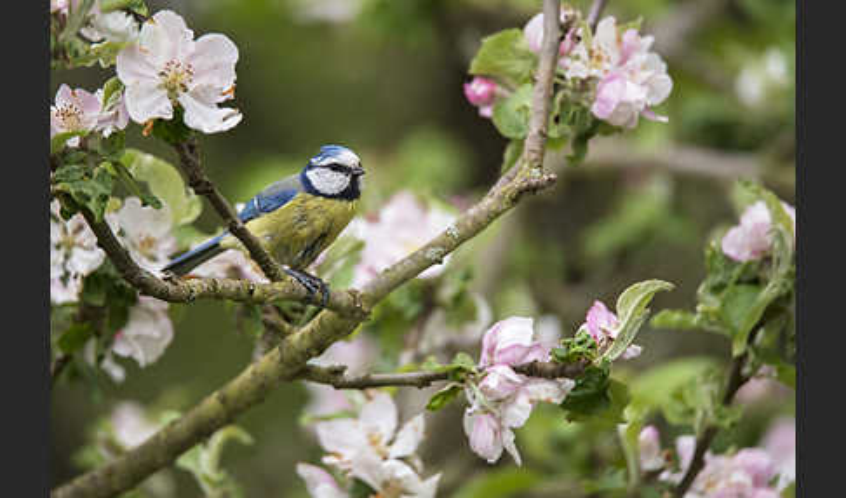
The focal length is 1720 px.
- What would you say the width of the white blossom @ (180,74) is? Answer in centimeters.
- approximately 5.7 cm
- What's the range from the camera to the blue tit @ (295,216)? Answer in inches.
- approximately 34.2 in
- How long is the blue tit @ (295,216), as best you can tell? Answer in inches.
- approximately 4.2 in
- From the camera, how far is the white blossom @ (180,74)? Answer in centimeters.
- approximately 74.3 cm
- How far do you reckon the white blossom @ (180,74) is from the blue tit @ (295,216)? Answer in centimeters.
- approximately 14.3 cm
